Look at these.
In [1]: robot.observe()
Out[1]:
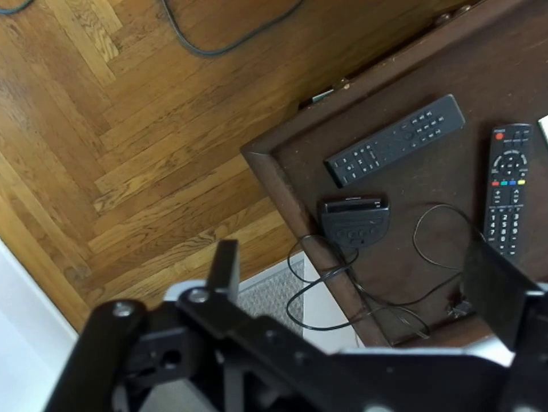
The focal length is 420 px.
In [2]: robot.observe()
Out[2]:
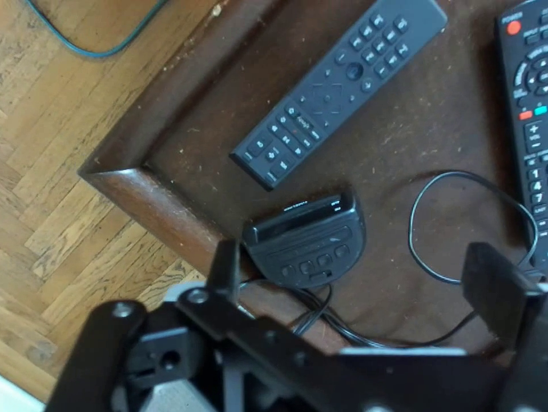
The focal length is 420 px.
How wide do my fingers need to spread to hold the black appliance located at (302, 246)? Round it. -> ~0.09 m
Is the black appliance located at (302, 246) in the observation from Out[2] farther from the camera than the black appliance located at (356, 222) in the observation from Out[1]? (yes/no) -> No
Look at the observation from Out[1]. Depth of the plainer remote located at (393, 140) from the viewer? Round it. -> ~0.54 m
